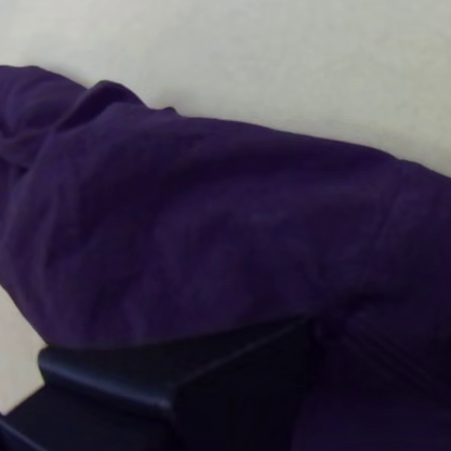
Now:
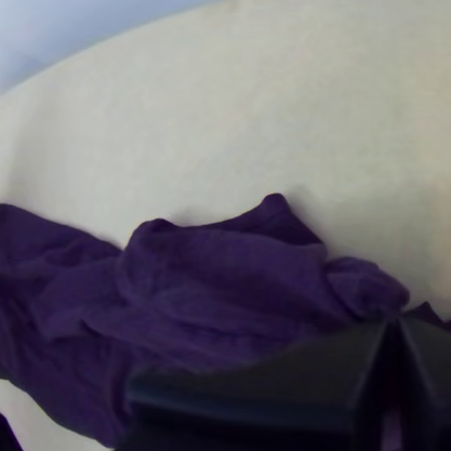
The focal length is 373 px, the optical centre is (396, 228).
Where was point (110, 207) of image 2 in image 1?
[285, 14]
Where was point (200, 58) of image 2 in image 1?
out of view
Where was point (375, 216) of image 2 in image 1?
out of view
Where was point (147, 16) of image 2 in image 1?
out of view
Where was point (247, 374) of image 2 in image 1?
on the gripper
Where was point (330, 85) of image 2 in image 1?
out of view
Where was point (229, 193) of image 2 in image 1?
out of view
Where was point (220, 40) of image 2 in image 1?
out of view
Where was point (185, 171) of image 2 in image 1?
out of view
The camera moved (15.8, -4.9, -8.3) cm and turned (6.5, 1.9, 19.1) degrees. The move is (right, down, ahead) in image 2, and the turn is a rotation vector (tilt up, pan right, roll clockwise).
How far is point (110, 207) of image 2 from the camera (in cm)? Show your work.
Same point in image 1: (285, 14)
Lens distortion: too large to triangulate
Depth by eye ≈ 25.8 cm
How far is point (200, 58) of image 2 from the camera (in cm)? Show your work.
Same point in image 1: out of view, so can't triangulate
Depth by eye ≈ 28.5 cm
